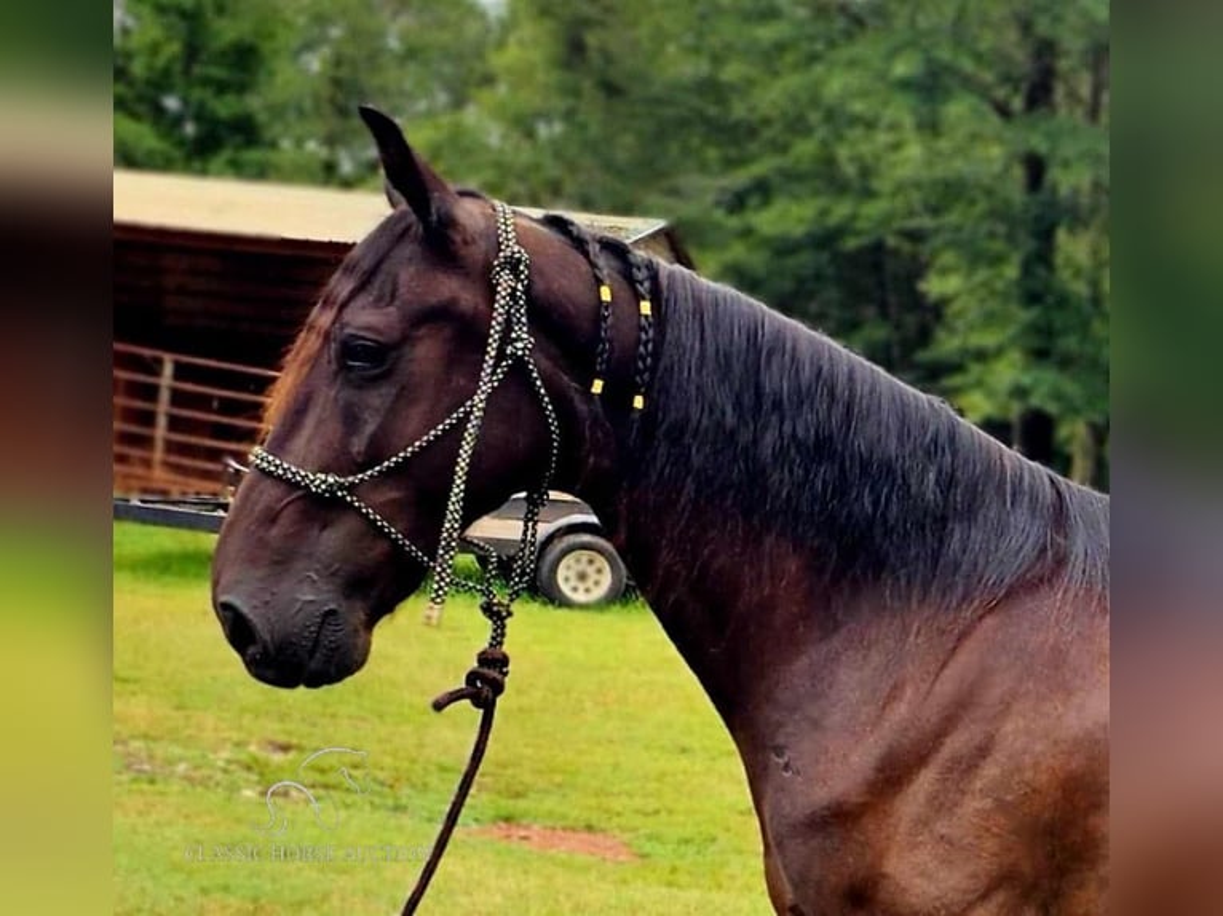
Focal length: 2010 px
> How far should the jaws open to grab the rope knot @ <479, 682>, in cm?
roughly 5.0 centimetres
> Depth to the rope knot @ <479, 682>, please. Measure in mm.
2489 millimetres or so.
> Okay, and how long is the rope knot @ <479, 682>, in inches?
Approximately 4.3 inches.
